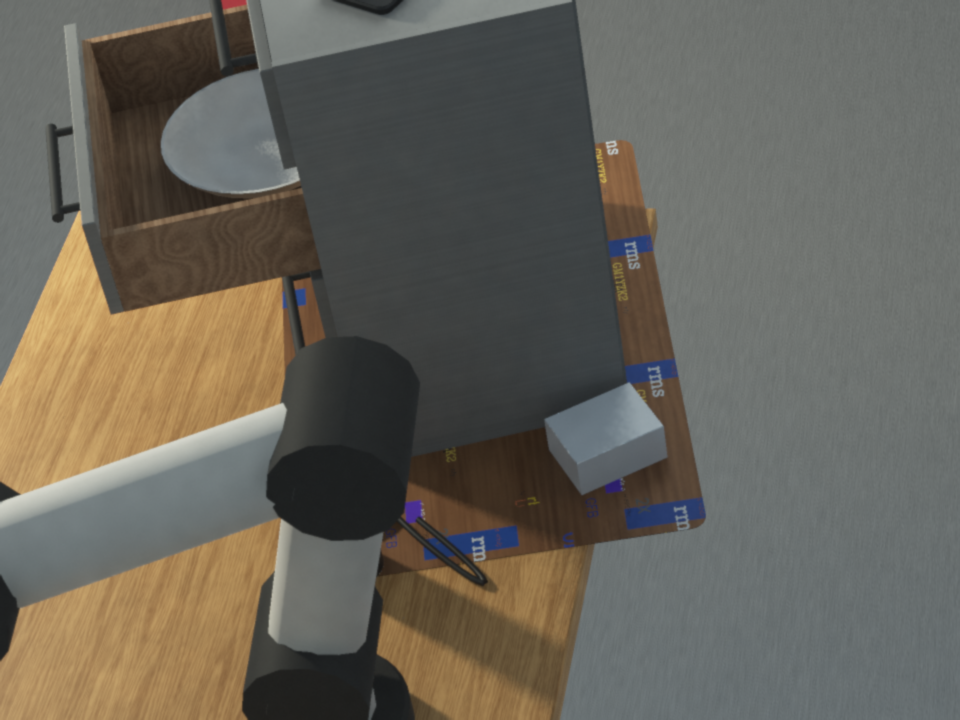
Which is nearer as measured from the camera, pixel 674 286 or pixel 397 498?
pixel 397 498

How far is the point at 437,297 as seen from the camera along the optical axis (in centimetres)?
223.5

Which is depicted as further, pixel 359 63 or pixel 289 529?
pixel 359 63

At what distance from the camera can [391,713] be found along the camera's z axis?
6.884 ft

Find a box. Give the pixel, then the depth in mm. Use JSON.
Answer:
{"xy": [606, 438], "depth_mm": 2286}

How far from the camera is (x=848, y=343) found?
362.4 cm

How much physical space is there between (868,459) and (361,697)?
62.42 inches

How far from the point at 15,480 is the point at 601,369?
58.4 centimetres

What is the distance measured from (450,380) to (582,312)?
14.0cm

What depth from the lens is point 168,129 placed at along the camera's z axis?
91.30 inches

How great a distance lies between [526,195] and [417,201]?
9.7 centimetres

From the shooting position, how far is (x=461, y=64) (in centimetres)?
206.8

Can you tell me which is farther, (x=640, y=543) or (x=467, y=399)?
(x=640, y=543)

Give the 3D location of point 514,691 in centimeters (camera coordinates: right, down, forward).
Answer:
(3.0, 28.7, 214.2)

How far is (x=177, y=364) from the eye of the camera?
2.505 metres

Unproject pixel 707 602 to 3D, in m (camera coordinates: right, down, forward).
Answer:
(0.304, 0.324, 3.305)

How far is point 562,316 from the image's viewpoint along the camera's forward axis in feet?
7.470

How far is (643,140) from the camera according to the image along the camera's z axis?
4.028 meters
